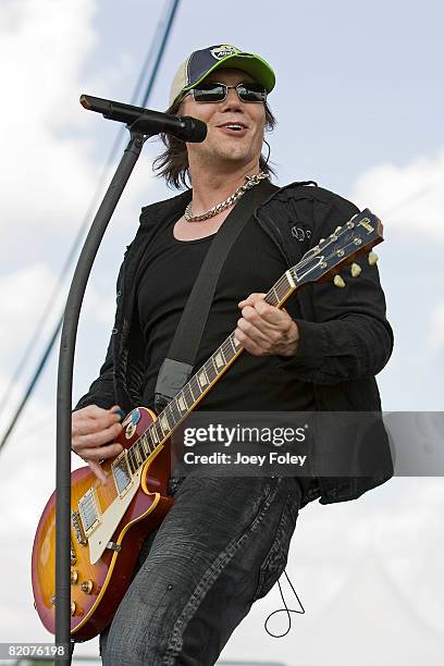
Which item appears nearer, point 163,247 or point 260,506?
point 260,506

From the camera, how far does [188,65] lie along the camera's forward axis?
557 centimetres

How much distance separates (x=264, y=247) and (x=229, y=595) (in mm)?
1028

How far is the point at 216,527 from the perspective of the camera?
429cm

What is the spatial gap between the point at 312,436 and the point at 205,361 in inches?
14.5

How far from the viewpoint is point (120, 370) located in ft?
18.3

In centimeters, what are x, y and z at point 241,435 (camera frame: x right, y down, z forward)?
(4, 21, 465)

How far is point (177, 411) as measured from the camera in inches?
189

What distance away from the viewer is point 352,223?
424 cm

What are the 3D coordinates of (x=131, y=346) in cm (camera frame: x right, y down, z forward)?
(-22, 3, 561)

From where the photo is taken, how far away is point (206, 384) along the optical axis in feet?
15.3

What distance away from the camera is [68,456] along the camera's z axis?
3.89 meters

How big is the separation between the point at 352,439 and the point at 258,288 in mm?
468

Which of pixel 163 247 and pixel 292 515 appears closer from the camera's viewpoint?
pixel 292 515

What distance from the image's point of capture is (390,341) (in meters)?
4.64

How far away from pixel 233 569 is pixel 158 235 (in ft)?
5.12

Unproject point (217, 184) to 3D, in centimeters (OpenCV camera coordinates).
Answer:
(-1, -36, 550)

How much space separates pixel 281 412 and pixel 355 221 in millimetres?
640

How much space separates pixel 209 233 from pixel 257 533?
3.74 ft

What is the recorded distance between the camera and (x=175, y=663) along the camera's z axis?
4.04 m
